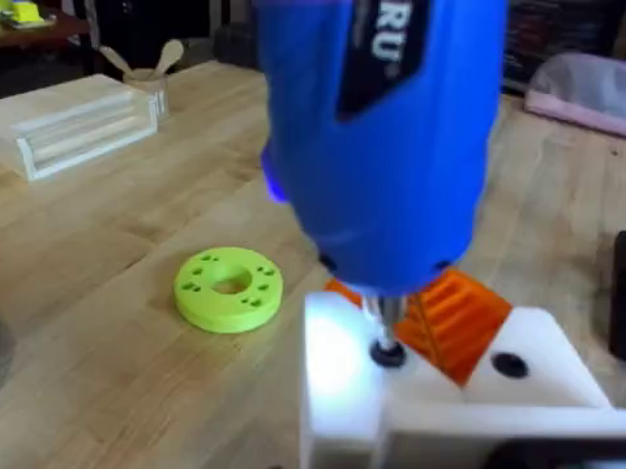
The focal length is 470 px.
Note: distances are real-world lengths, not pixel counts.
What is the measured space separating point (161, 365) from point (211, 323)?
4.8cm

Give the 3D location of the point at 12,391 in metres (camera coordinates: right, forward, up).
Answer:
(-0.204, 0.309, -0.107)

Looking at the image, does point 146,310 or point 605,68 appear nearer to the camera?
point 146,310

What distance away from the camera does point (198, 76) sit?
84.7cm

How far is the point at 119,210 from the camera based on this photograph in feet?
1.616

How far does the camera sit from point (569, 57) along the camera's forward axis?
81.2 cm

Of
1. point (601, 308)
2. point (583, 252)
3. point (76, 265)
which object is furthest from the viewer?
point (583, 252)

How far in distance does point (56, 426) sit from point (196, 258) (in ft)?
0.550

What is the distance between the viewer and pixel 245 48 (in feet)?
2.903

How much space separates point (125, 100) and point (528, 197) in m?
0.533

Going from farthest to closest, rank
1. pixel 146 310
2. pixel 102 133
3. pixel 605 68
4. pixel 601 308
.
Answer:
pixel 605 68, pixel 102 133, pixel 601 308, pixel 146 310

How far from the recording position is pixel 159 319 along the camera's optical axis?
37.5cm

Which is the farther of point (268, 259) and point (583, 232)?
point (583, 232)

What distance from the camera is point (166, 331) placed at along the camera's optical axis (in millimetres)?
366

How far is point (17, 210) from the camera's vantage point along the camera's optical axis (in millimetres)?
474

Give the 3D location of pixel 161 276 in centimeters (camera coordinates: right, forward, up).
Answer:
(-13.6, 41.7, -3.8)

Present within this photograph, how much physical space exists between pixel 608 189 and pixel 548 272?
243 mm

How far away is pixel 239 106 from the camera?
0.753m

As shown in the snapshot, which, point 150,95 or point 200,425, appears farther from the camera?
point 150,95

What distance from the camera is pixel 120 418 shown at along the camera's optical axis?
0.303 meters

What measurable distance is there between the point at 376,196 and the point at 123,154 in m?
0.563

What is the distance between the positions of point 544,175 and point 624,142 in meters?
0.227

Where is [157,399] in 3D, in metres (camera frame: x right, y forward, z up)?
(-0.107, 0.317, -0.113)
